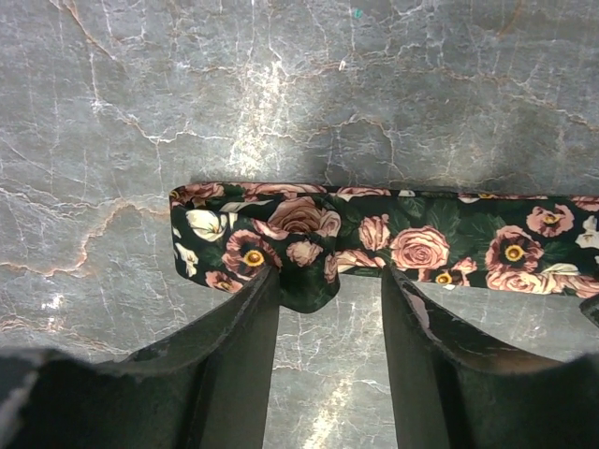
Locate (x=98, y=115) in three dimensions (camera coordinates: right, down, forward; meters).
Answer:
(-0.081, -0.044, 0.171)

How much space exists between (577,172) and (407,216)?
74 mm

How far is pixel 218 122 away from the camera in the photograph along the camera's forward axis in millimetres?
167

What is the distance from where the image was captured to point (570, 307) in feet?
0.578

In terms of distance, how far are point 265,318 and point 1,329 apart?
172mm

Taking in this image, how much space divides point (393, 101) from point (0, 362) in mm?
148

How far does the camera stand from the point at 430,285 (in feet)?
0.592

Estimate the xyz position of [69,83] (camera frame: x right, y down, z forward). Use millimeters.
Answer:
(-91, -56, 168)

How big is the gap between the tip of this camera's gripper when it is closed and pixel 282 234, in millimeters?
24

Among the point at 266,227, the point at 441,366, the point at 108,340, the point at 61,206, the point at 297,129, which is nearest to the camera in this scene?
the point at 441,366

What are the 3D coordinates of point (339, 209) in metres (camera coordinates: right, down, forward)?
(0.016, -0.006, 0.162)

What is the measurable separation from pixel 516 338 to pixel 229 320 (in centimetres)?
15.3

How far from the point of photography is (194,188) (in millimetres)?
168

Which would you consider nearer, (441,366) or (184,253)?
(441,366)

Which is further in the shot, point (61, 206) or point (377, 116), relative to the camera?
point (61, 206)

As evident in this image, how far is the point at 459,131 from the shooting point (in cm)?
15.7

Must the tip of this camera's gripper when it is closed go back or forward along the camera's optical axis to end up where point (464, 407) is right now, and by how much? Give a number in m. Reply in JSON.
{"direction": "back", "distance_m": 0.096}

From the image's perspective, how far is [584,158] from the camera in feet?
0.506

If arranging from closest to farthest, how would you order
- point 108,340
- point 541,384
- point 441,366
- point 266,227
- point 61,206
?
point 541,384 → point 441,366 → point 266,227 → point 61,206 → point 108,340

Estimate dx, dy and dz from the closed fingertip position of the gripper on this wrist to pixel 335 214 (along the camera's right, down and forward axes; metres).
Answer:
(0.004, -0.023, 0.010)

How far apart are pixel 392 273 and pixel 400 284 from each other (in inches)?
0.45

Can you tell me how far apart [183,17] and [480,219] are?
138 mm

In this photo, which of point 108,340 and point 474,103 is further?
point 108,340

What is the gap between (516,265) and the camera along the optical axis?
0.161 metres

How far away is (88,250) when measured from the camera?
0.193 m

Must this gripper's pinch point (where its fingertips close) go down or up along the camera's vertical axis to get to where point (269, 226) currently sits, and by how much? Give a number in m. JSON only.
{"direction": "up", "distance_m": 0.018}

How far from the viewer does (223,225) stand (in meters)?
0.150
